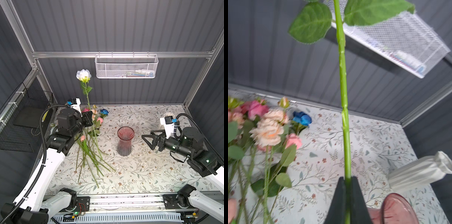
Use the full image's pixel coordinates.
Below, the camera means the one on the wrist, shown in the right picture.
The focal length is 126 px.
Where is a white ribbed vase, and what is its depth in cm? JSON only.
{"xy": [422, 171], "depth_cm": 44.1}
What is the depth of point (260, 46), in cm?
40.3
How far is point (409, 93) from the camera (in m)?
0.726
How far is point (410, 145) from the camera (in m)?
0.805
